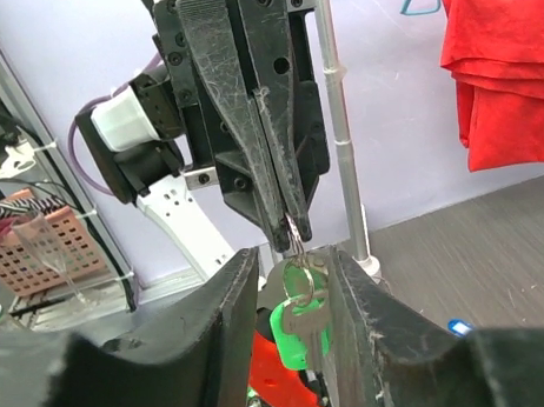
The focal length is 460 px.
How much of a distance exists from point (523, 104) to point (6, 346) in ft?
2.30

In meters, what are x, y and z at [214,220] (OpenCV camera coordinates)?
(-0.107, 0.032, 0.884)

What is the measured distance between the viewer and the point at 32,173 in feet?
2.48

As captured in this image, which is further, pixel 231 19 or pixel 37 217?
pixel 37 217

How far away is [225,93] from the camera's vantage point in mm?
201

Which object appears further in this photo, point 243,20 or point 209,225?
point 209,225

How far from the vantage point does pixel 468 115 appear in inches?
27.10

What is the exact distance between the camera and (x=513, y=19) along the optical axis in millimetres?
554

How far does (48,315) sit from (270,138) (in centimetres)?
90.2

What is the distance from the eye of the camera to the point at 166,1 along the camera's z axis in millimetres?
214

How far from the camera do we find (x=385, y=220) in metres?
0.91

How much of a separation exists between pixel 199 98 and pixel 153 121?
17.5 centimetres

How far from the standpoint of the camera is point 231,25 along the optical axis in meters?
0.21

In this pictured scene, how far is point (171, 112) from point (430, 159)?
2.072ft

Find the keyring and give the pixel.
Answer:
[297,240]

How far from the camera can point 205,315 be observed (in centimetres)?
9.0

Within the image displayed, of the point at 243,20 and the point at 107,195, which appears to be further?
the point at 107,195

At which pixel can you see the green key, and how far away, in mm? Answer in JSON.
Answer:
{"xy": [305, 328], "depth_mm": 173}

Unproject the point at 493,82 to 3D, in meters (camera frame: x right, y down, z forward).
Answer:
(0.303, -0.165, 0.613)

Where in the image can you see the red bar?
[287,389]
